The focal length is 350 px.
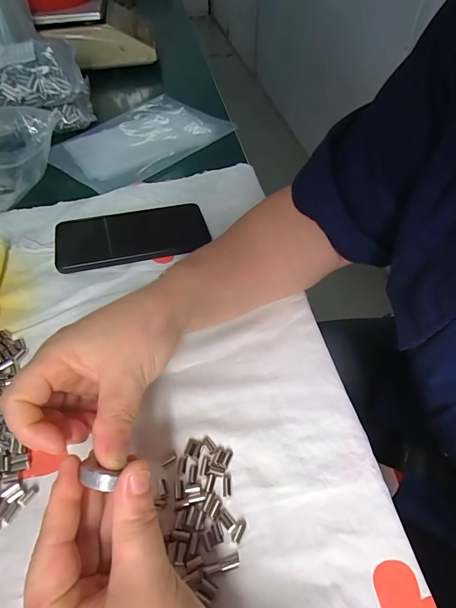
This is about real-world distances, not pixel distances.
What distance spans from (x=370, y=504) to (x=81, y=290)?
30.6 cm

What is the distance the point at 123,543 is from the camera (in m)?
0.152

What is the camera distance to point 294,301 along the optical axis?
1.089 feet

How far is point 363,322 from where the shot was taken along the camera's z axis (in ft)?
1.677

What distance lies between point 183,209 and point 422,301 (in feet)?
0.937

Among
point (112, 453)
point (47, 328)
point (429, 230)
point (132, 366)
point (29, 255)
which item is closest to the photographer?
point (112, 453)

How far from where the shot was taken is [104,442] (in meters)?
0.175

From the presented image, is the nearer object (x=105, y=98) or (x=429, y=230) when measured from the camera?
(x=429, y=230)

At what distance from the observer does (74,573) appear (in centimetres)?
14.8

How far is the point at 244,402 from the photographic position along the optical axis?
26.8cm

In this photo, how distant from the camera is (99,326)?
205 mm

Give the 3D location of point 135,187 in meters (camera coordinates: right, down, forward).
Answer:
(-0.123, -0.156, 0.462)

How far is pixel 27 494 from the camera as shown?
8.98 inches

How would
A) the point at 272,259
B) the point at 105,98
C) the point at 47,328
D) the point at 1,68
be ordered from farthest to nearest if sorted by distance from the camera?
1. the point at 105,98
2. the point at 1,68
3. the point at 47,328
4. the point at 272,259

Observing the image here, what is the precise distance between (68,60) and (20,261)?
39.2 cm

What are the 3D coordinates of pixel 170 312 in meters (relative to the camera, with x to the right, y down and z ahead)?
(-0.036, 0.005, 0.216)

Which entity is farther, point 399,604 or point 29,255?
point 29,255

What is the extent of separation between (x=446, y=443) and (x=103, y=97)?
926 mm

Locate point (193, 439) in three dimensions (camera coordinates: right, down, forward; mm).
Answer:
(-25, 98, 251)

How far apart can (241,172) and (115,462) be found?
1.386ft

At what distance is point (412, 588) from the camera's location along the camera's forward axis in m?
0.194

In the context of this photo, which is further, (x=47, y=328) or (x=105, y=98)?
(x=105, y=98)

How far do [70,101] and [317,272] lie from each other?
0.499 metres
